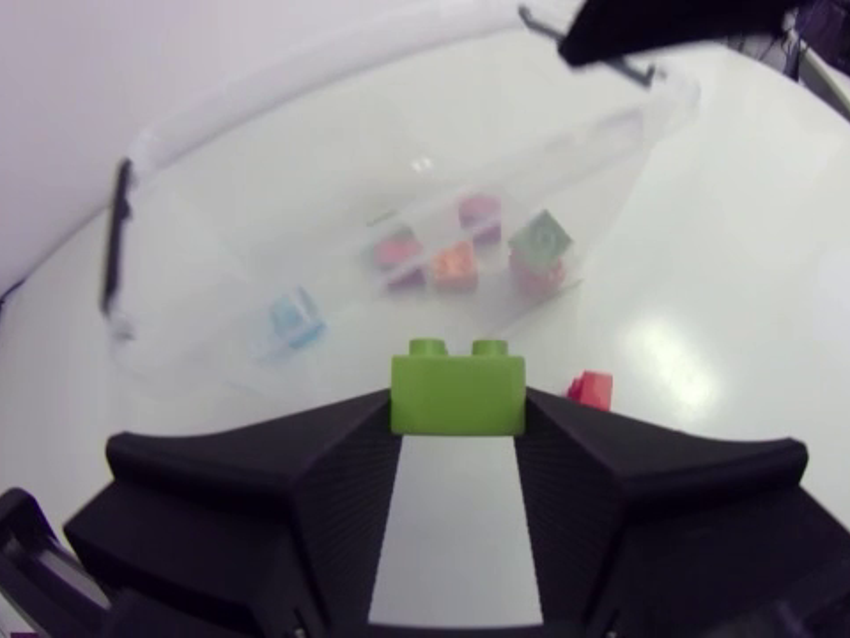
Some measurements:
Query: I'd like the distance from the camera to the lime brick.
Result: About 4 inches from the camera.
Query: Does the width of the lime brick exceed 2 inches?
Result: No.
